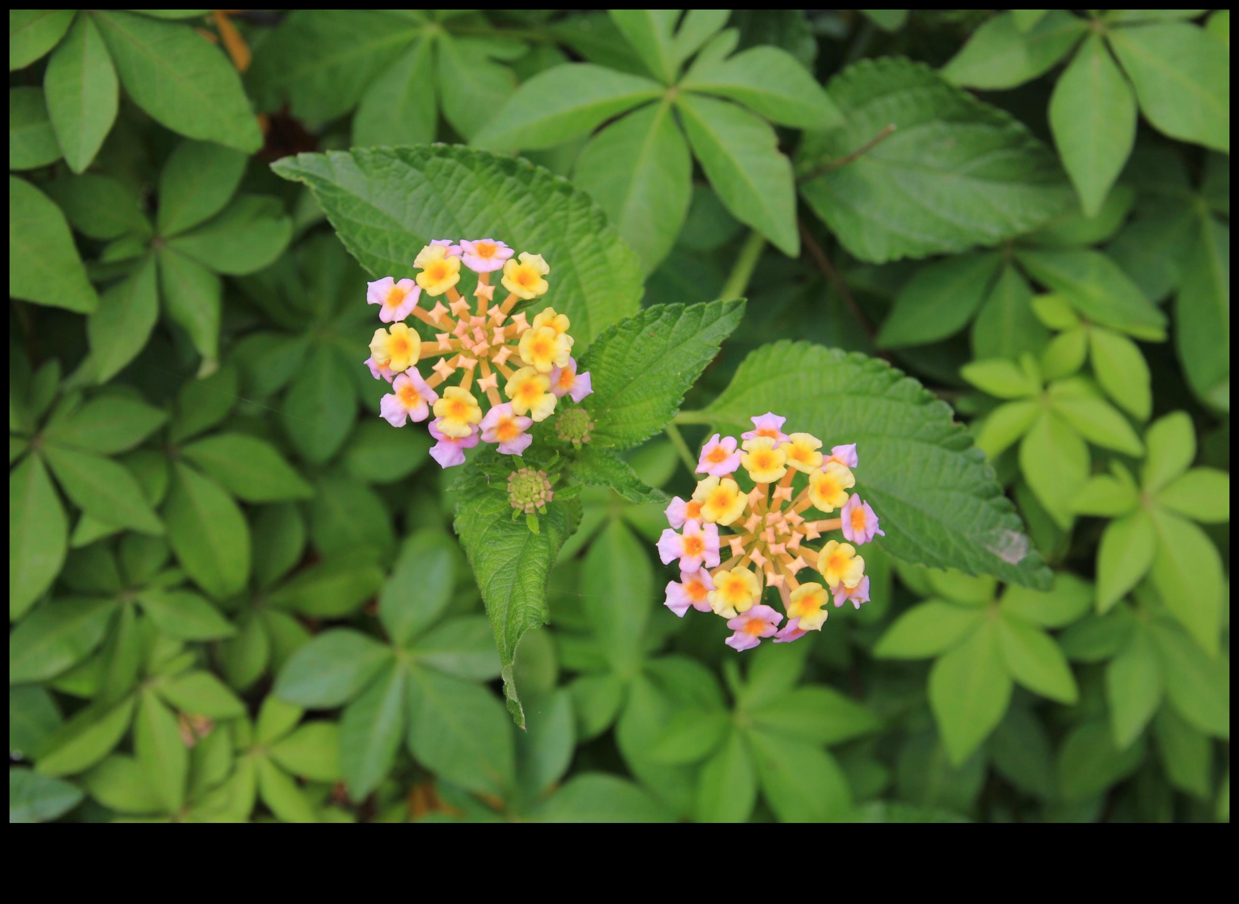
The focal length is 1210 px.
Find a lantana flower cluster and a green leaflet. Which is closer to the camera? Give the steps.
Lantana flower cluster: at (767, 534), depth ≈ 18.1 cm
Green leaflet: at (475, 207), depth ≈ 21.8 cm
Comparison: 18.1 < 21.8
Answer: lantana flower cluster
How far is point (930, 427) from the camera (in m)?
0.223
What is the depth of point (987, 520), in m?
0.219
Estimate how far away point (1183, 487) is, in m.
0.294
